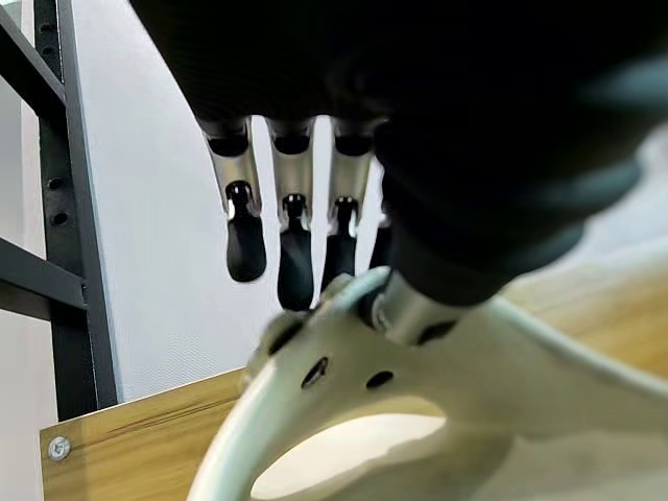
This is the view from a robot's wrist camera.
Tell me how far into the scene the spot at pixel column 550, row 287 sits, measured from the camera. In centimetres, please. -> roughly 15.7 cm
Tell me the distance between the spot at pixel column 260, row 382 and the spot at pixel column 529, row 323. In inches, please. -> roughly 4.3 in
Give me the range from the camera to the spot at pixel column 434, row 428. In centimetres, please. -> roughly 13.0 cm
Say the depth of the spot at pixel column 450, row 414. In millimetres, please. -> roughly 128 mm
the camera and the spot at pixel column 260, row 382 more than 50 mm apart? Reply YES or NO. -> YES
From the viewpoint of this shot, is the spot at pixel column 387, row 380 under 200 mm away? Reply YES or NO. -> YES
